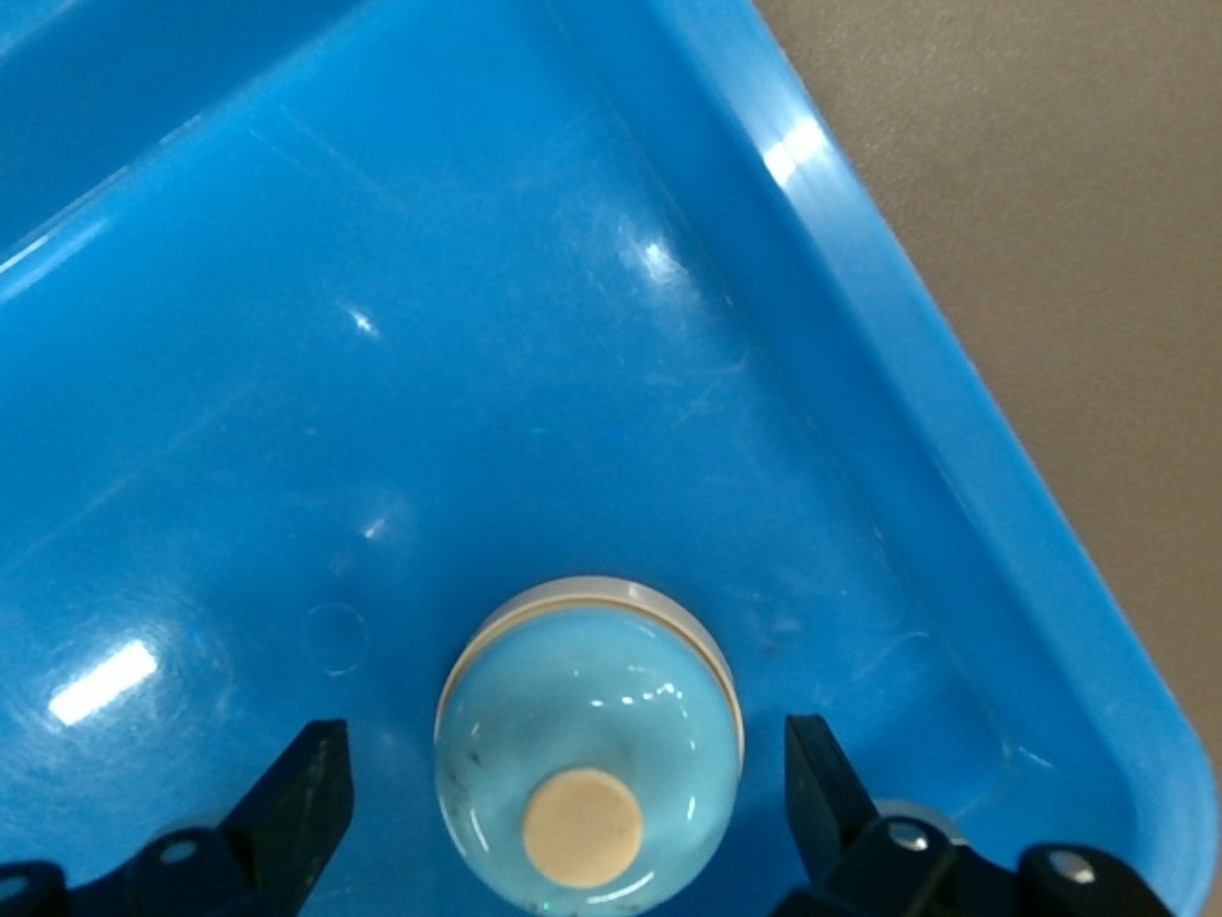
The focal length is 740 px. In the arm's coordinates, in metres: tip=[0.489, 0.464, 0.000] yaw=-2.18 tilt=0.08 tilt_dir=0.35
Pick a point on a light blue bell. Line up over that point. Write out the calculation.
Light blue bell: pixel (589, 746)
Going straight down, the gripper lands at: (566, 730)
Offset right in the image ≈ 0.009 m
Offset up in the image ≈ 0.014 m (measured in the arm's xy plane; from this camera angle, the point appears below the landing spot)
Image right, in the arm's axes = (cos(yaw), sin(yaw)) = (cos(-2.18), sin(-2.18)) = (-0.572, -0.820)
Image up, in the arm's axes = (-sin(yaw), cos(yaw)) = (0.820, -0.572)
Move = offset right * image right + offset up * image up = 0.009 * (-0.572, -0.820) + 0.014 * (0.820, -0.572) = (0.006, -0.015) m
Goal = tip + move = (0.489, 0.464) + (0.006, -0.015) = (0.495, 0.449) m
Length of the move = sqrt(0.006^2 + (-0.015)^2) = 0.016 m
Lined up before moving (within 0.02 m)? 0.016 < 0.02, so yes
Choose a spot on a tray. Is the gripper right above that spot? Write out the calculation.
Tray: pixel (917, 440)
Going straight down, the gripper lands at: (566, 730)
Offset right in the image ≈ 0.067 m
Offset up in the image ≈ 0.065 m
Image right, in the arm's axes = (cos(yaw), sin(yaw)) = (cos(-2.18), sin(-2.18)) = (-0.572, -0.820)
Image up, in the arm's axes = (-sin(yaw), cos(yaw)) = (0.820, -0.572)
Move = offset right * image right + offset up * image up = 0.067 * (-0.572, -0.820) + 0.065 * (0.820, -0.572) = (0.015, -0.092) m
Goal = tip + move = (0.489, 0.464) + (0.015, -0.092) = (0.504, 0.372) m
Length of the move = sqrt(0.015^2 + (-0.092)^2) = 0.093 m
Lined up (within 0.02 m)? 0.093 >= 0.02, so no
